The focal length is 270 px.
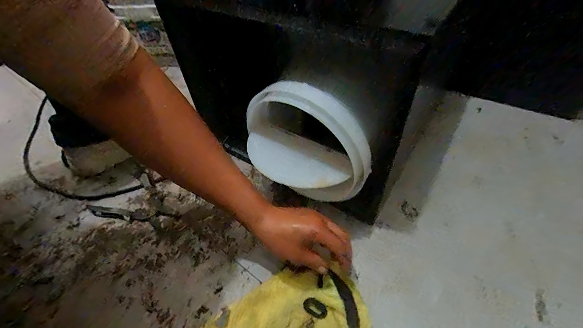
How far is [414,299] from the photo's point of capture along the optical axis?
38.5cm

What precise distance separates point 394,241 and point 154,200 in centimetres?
43.3

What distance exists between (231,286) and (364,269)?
0.662 feet

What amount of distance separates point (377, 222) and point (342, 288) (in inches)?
5.40

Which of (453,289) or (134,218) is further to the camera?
(134,218)

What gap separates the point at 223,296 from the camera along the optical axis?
1.286 ft

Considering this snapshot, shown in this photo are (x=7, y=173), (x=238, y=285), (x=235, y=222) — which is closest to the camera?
(x=238, y=285)

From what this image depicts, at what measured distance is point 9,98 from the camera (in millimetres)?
756

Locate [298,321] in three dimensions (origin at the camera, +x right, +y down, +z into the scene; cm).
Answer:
(0.9, 20.8, 35.7)

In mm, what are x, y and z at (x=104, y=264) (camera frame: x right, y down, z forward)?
(-302, 163, 437)

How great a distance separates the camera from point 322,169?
367 mm

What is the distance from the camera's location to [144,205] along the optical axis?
19.88 inches

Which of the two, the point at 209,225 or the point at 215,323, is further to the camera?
the point at 209,225

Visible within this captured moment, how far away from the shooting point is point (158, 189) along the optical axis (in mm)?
526

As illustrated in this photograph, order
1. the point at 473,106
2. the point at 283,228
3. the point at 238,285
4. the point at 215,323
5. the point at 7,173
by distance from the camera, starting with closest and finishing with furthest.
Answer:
1. the point at 283,228
2. the point at 215,323
3. the point at 238,285
4. the point at 473,106
5. the point at 7,173

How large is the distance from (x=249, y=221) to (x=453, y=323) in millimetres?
305

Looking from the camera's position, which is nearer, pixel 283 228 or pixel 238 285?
pixel 283 228

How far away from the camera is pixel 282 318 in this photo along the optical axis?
14.10 inches

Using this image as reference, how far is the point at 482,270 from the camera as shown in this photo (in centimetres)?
41.1

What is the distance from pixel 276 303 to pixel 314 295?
5.3 centimetres

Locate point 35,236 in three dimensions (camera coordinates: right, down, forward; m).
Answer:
(-0.457, 0.131, 0.485)

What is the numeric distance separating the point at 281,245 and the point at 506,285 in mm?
339

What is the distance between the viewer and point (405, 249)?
17.13 inches
